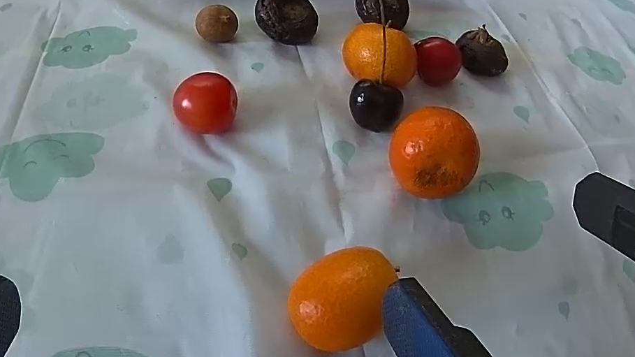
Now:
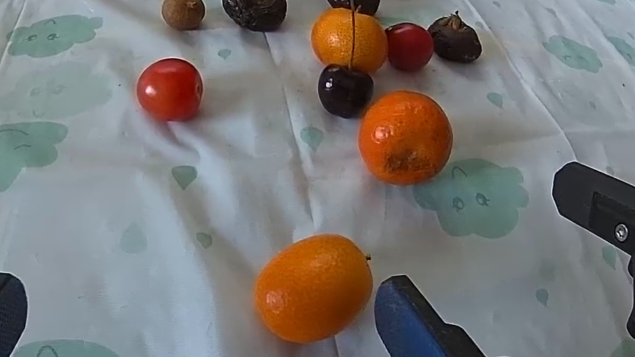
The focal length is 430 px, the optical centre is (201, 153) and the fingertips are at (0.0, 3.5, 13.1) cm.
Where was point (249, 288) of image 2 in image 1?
[283, 298]
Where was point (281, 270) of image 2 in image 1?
[314, 281]
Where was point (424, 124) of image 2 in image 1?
[453, 140]
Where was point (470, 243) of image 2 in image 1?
[495, 255]
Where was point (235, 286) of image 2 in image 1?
[270, 297]
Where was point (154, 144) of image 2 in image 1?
[191, 157]
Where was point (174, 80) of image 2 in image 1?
[209, 94]
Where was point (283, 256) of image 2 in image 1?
[315, 268]
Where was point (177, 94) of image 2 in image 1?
[212, 108]
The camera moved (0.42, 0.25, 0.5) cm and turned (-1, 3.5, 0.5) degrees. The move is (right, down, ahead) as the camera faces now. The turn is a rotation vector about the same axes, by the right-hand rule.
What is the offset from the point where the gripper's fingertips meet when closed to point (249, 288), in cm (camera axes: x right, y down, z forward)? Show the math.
In image 1: (283, 298)
Lens distortion: small
Without the rotation = (283, 298) rotated by (1, -3.5, -0.5) degrees = (257, 288)
Shift in x = 257 - 249 = 8 px, too small to triangulate
Estimated depth ≈ 15.7 cm
Right of the camera ≈ 1.8 cm
Down from the camera ≈ 5.1 cm
Offset = (right, down, depth) - fingertips = (1.8, 5.1, 15.7) - (0.0, 3.5, 13.1) = (1.8, 1.6, 2.6) cm
Between the fingers? no
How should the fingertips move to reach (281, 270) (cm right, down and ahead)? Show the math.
In image 1: (314, 281)
Lens distortion: small
Without the rotation = (314, 281) rotated by (1, -3.5, -0.5) degrees = (287, 270)
Shift in x = 287 - 281 = 6 px, too small to triangulate
Estimated depth ≈ 13.6 cm
Right of the camera = (x - centre x) * depth / focal length = (281 - 201) * 13.6 / 430 = 2.5 cm
Down from the camera = (y - centre y) * depth / focal length = (270 - 153) * 13.6 / 430 = 3.7 cm
Offset = (right, down, depth) - fingertips = (2.5, 3.7, 13.6) - (0.0, 3.5, 13.1) = (2.5, 0.2, 0.5) cm
Between the fingers? maybe
